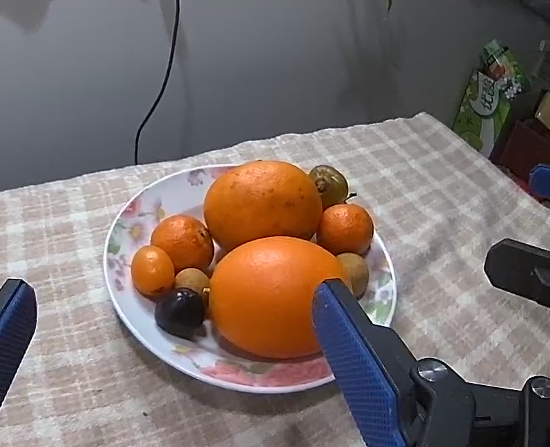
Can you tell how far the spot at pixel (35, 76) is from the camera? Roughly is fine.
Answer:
37 cm from the camera.
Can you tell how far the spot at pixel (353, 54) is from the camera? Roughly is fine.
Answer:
60 cm from the camera.
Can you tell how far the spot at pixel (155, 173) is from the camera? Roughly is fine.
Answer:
34 cm from the camera.
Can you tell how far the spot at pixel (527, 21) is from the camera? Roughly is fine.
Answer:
84 cm from the camera.
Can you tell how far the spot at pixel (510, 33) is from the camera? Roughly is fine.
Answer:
82 cm from the camera.
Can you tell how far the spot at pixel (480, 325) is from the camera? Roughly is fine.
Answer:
28 cm from the camera.
